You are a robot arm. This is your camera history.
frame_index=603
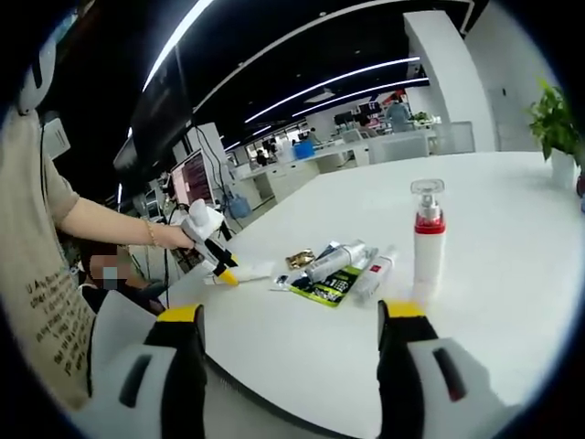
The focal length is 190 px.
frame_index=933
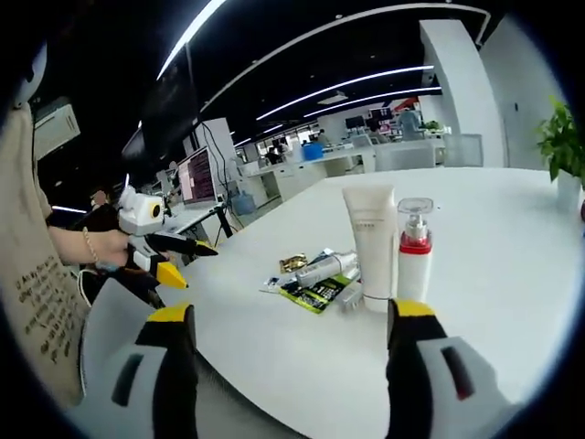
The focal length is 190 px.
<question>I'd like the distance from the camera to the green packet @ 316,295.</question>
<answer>Approx. 314 millimeters</answer>
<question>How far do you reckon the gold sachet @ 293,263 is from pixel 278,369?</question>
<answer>Approx. 258 millimeters</answer>
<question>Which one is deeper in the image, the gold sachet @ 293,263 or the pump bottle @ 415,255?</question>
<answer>The gold sachet</answer>
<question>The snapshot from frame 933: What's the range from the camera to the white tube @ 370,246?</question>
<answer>Approx. 207 millimeters</answer>
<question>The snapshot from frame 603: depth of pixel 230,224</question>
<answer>Approx. 3619 millimeters</answer>
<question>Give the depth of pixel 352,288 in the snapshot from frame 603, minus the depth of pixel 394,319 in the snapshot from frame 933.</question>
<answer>216 millimeters</answer>
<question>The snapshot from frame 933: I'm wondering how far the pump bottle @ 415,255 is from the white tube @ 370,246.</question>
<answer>Approx. 56 millimeters</answer>
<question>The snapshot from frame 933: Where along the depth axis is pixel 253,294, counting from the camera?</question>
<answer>Approx. 367 millimeters</answer>
